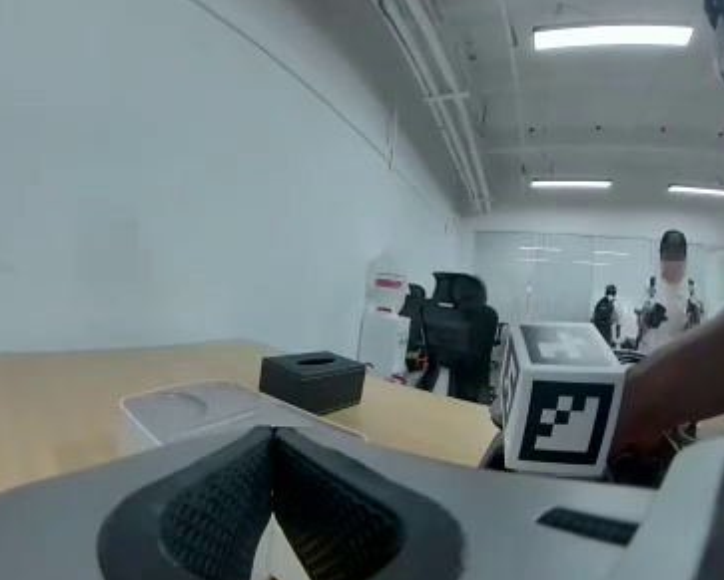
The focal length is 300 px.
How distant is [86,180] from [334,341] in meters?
1.651

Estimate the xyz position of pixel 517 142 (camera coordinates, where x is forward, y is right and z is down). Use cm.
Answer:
(434.1, 247.1, -217.5)

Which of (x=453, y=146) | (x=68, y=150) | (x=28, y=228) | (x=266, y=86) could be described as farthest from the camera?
(x=453, y=146)

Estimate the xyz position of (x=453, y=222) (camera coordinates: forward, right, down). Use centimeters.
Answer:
(508.9, 155.2, -110.8)

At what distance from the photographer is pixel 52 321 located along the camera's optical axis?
0.541 m

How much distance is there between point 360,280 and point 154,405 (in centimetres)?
196.7

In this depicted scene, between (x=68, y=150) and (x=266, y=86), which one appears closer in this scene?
(x=68, y=150)

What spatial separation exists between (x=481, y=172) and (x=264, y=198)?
134.48 inches

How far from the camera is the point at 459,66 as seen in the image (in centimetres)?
279.8

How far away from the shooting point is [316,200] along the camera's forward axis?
65.16 inches

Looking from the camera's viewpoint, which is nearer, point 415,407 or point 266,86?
point 415,407

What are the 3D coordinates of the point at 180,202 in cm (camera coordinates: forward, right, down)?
(89.5, -62.3, -31.6)

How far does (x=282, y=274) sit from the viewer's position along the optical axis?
1.441m

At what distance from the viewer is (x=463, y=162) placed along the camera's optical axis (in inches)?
139.94

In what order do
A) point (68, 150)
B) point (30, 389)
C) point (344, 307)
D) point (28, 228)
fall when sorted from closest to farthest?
point (30, 389)
point (28, 228)
point (68, 150)
point (344, 307)

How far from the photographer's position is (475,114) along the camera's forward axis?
377.4 centimetres

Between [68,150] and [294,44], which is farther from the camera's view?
[294,44]

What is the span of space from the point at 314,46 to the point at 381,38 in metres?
1.347

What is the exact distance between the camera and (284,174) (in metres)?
1.387

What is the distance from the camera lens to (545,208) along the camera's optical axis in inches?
198.26

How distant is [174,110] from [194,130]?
0.351 feet

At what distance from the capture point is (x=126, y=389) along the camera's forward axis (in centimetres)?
46.8

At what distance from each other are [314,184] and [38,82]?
135.0 cm
